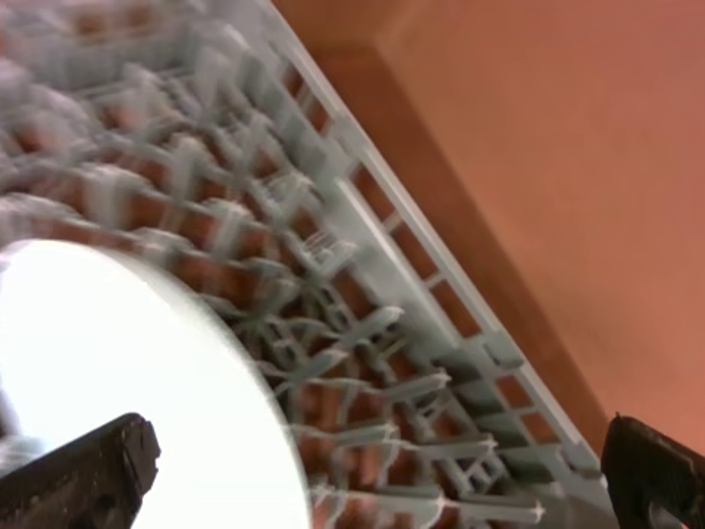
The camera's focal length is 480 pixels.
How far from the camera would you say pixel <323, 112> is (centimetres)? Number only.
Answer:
35.6
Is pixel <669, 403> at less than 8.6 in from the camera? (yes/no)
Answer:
no
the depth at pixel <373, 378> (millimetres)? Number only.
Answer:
360
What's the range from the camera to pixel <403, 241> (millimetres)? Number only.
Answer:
356
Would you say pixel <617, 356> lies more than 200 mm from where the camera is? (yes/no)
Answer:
yes
